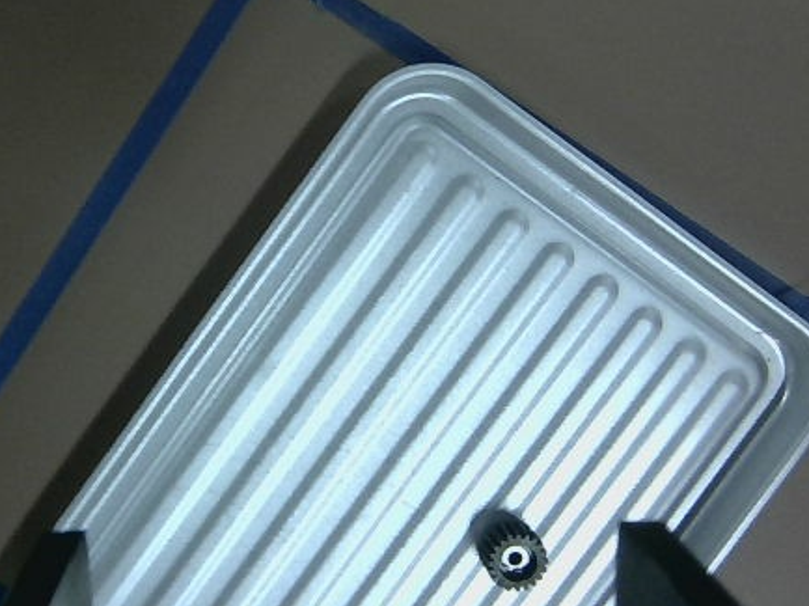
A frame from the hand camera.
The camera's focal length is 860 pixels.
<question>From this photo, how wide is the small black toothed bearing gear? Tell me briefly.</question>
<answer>I'd say 0.8 in.</answer>
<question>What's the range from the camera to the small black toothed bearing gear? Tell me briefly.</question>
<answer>11.8 in from the camera.</answer>
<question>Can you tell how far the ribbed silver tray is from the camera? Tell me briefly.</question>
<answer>It's about 11.7 in away.</answer>
